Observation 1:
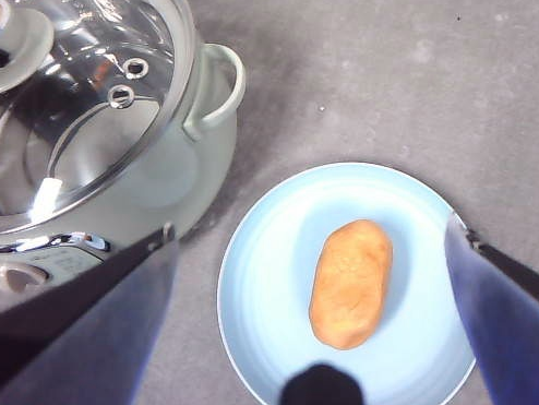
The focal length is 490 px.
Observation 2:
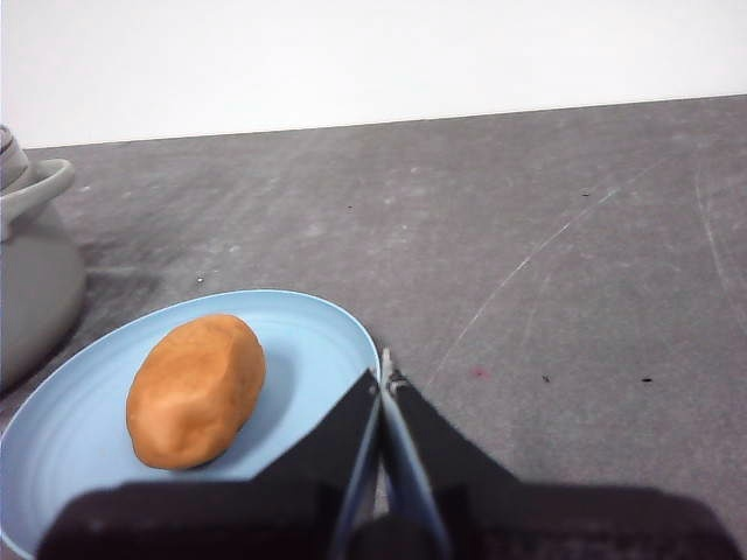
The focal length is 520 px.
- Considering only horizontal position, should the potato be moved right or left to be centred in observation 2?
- right
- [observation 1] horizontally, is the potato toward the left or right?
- right
